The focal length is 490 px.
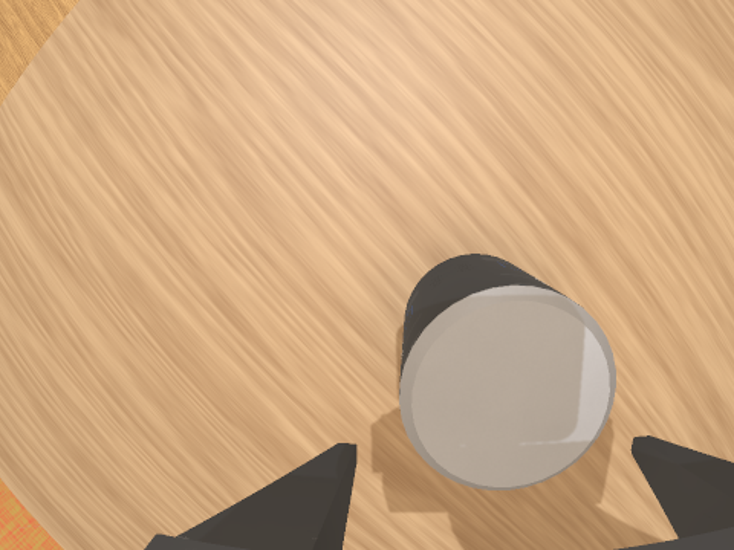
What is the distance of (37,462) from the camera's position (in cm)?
30.1

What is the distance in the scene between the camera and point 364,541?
0.925 feet

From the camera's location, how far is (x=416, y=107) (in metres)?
0.243

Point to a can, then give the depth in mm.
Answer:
(500,375), 146 mm

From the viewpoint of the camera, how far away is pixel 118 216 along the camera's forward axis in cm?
26.6

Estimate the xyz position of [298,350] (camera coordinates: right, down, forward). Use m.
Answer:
(-0.038, 0.042, 0.267)

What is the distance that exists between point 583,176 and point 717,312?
123mm

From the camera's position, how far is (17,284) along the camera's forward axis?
0.281m

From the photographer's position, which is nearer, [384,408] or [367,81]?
[367,81]

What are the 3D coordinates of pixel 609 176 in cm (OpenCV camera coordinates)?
(13.0, -5.4, 23.7)

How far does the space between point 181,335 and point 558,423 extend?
0.700 ft

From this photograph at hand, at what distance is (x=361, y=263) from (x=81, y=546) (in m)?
0.329

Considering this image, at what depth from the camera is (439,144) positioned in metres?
0.244

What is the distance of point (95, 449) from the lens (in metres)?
0.292

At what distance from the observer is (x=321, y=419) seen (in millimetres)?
271

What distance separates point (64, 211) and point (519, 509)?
1.117ft

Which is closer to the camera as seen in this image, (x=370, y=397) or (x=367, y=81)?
(x=367, y=81)
